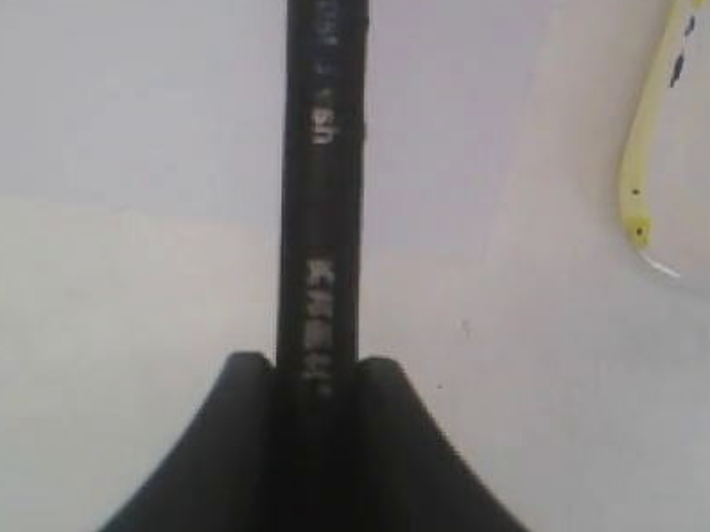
From the lens, point [384, 38] is about 219 mm away.
In this image, the depth of point [320, 158] is roughly 107 mm.
In the real scene, point [666, 94] and point [74, 464] are separated by 188 mm, point to point.
Between point [660, 400] and point [196, 72], the lens is nearest to point [196, 72].
In camera coordinates, point [60, 473] has a depth of 248 mm.
Point [666, 94] is at a depth of 229 mm.
Point [74, 464] is at a depth of 248 mm.
